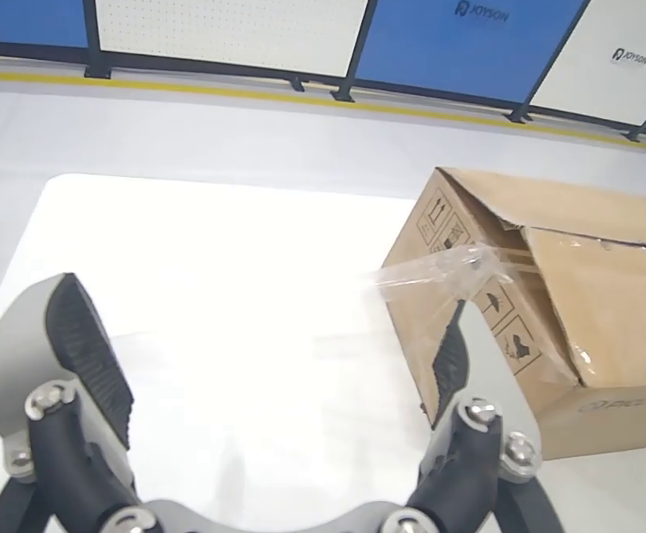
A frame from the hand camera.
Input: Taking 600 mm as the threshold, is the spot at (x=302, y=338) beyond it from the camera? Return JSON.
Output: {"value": false}
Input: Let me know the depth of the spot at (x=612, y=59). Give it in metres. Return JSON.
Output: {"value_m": 2.94}
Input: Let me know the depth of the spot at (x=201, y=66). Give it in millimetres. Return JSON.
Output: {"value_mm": 2186}
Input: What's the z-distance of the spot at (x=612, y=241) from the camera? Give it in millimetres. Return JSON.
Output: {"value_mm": 347}
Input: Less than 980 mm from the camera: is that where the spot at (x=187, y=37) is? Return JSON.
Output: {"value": false}
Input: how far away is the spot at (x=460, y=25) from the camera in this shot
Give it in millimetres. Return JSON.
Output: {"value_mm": 2477}
